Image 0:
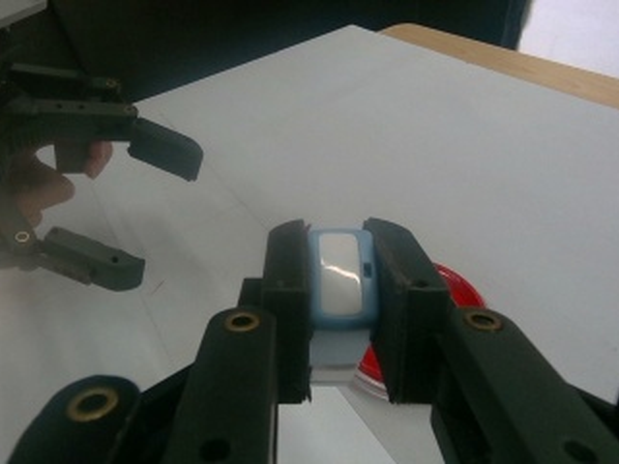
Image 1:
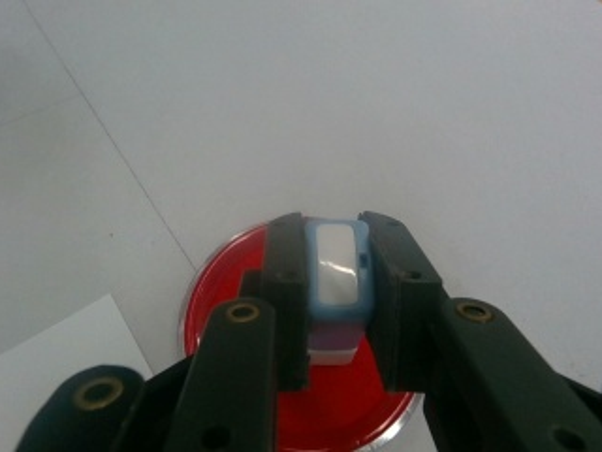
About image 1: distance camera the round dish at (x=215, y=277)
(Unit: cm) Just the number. 13.3
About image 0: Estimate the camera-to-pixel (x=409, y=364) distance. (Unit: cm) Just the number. 7.6
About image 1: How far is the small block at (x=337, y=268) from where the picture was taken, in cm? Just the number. 8.7
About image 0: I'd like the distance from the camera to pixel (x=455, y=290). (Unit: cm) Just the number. 21.7
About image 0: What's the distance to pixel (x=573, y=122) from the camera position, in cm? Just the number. 34.1
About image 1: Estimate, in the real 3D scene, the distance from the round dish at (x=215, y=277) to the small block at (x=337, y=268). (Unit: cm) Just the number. 5.9
